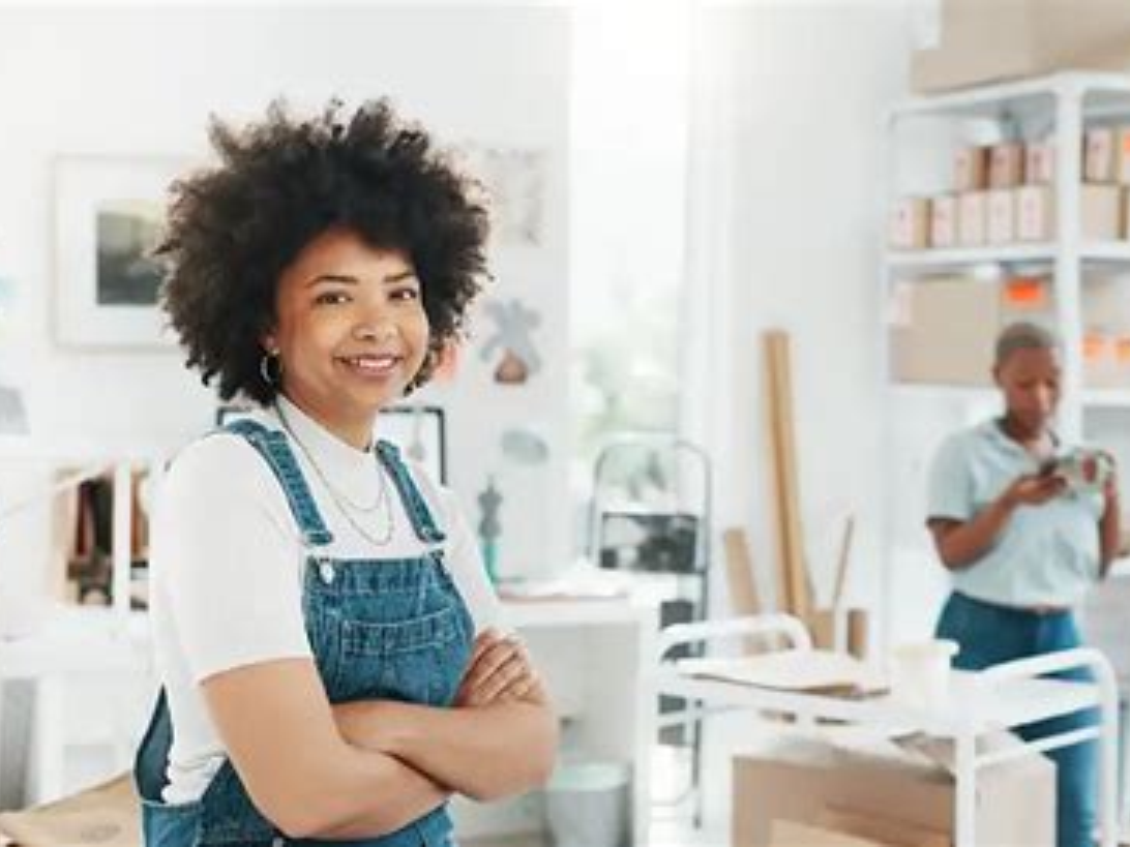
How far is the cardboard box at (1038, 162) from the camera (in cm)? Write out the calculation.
Opposite edges: (1047, 134), (1046, 184)
Real span ≈ 12.3 cm
Span in pixels = √((1047 − 1046)² + (184 − 134)²) = 50 px
Focal length ≈ 2040 px
Distance from the camera = focal length × real span / span in pixels = 2040 × 12.3 / 50 = 501.8 cm
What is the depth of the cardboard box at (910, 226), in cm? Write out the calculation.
Opposite edges: (910, 196), (910, 249)
Real span ≈ 13.7 cm
Span in pixels = 249 − 196 = 53 px
Distance from the camera = focal length × real span / span in pixels = 2040 × 13.7 / 53 = 527.3 cm
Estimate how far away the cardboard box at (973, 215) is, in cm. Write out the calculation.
Opposite edges: (972, 191), (971, 247)
Real span ≈ 14.2 cm
Span in pixels = √((972 − 971)² + (247 − 191)²) = 56 px
Distance from the camera = focal length × real span / span in pixels = 2040 × 14.2 / 56 = 517.3 cm
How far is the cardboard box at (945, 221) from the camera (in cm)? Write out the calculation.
Opposite edges: (944, 194), (943, 248)
Real span ≈ 13.9 cm
Span in pixels = √((944 − 943)² + (248 − 194)²) = 54 px
Distance from the camera = focal length × real span / span in pixels = 2040 × 13.9 / 54 = 525.1 cm
